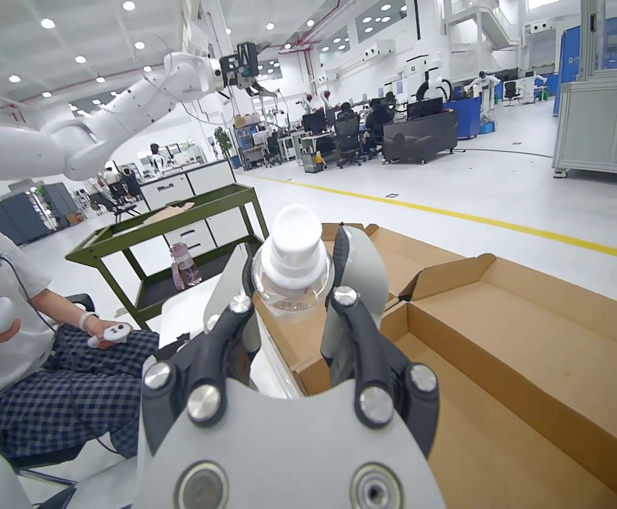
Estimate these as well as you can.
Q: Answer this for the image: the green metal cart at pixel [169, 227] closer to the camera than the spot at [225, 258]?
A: Yep.
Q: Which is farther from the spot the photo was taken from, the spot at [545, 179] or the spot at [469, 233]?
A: The more distant is the spot at [545, 179].
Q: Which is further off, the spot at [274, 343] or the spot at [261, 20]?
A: The spot at [261, 20] is deeper.
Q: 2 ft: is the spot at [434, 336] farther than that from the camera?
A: Nope.
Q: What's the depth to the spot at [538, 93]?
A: It's 16.4 ft away.
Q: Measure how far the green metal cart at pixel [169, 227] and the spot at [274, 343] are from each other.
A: About 2.3 ft, straight-line.
